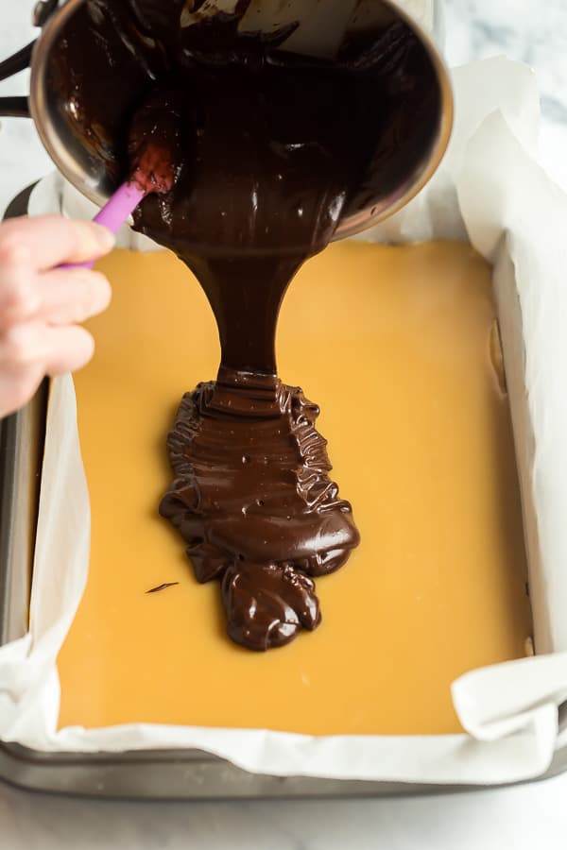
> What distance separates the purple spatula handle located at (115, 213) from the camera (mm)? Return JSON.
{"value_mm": 784}
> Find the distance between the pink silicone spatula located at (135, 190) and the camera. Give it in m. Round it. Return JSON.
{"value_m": 0.82}
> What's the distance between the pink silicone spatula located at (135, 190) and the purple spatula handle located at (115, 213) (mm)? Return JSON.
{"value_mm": 43}
